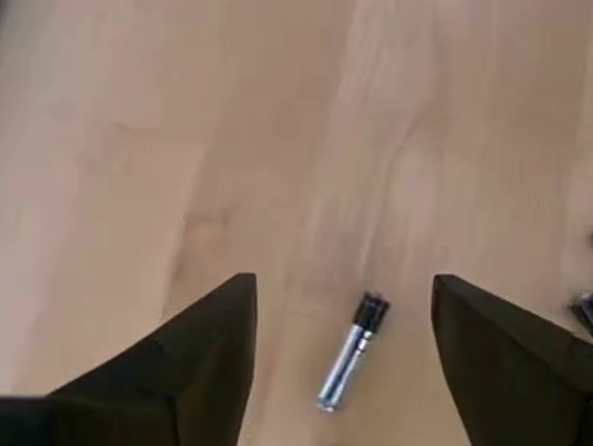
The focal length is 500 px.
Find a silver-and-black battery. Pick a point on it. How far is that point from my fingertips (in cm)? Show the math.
Where the fingertips would meet: pixel (355, 295), depth ≈ 11.0 cm
Silver-and-black battery: pixel (372, 309), depth ≈ 17.3 cm
Ahead = object depth - fingertip depth = 17.3 - 11.0 = 6.3 cm
Right of the fingertips ≈ 1.2 cm
Down from the fingertips ≈ 1.6 cm
Total distance = sqrt(ahead^2 + right^2 + down^2) = sqrt(6.3^2 + 1.2^2 + 1.6^2) = 6.6 cm
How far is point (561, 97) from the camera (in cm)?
18.8
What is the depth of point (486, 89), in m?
0.192
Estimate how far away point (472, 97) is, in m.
0.192
